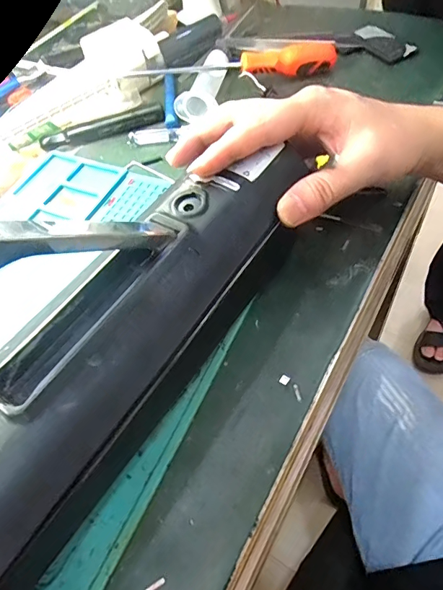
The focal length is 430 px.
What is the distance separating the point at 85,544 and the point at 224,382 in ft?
0.363

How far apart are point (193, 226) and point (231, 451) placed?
12.5cm

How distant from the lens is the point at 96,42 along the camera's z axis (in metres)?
0.469

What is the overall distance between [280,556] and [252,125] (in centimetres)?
86.0

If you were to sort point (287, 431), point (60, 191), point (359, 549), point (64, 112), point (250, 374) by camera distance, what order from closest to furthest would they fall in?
1. point (287, 431)
2. point (250, 374)
3. point (60, 191)
4. point (64, 112)
5. point (359, 549)

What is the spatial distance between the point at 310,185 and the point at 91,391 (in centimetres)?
16.3

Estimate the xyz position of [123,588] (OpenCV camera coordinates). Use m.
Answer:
(-0.047, 0.141, 0.206)

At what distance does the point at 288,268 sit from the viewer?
1.013 feet

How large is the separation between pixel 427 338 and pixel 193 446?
951 mm

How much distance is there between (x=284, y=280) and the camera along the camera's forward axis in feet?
0.996

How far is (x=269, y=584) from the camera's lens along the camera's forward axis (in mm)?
821

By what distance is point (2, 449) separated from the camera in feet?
0.560

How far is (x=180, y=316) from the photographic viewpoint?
21.3 cm

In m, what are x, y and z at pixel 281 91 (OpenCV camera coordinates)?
(0.063, -0.212, 0.447)

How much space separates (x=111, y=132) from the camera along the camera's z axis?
42.0 cm

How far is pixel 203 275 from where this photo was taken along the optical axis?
22.3 centimetres

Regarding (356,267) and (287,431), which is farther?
(356,267)

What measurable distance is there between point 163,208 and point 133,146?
204 millimetres

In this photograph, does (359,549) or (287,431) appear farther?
(359,549)

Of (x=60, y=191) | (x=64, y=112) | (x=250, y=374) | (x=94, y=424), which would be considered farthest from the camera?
(x=64, y=112)

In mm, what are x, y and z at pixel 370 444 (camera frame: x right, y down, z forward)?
(168, 169, 485)

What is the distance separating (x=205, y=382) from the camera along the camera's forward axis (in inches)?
10.26
